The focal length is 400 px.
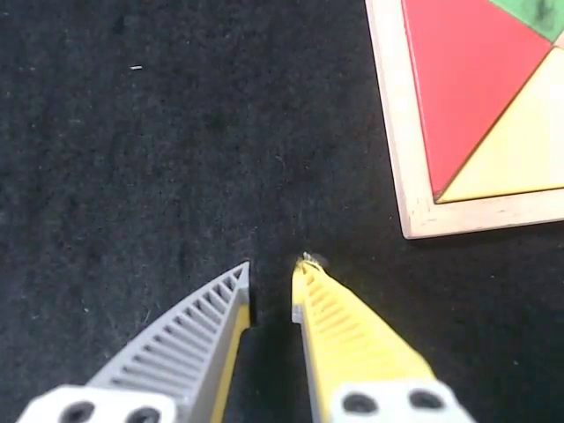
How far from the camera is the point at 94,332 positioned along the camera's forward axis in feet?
0.450

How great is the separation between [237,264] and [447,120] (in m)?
0.087

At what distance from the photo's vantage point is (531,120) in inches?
5.40

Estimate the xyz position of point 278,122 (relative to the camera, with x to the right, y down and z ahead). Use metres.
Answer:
(0.002, -0.030, 0.143)

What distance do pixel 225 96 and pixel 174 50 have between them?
0.026 m

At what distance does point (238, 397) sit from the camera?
0.435ft

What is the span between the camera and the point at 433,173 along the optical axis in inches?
5.38

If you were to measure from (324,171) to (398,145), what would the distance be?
27 mm

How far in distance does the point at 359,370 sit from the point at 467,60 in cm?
11.6

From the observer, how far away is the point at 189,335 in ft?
0.317

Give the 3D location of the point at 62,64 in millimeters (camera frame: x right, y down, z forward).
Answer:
(-78, -53, 149)

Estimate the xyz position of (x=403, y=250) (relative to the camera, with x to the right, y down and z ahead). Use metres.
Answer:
(0.044, 0.015, 0.136)

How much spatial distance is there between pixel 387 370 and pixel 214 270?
2.98 inches

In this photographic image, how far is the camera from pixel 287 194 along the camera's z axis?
0.140m

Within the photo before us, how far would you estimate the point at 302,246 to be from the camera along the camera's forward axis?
0.450 feet

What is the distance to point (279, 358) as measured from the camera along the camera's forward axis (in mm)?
134

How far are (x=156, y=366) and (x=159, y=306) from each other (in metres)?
0.052

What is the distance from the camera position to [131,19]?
150mm
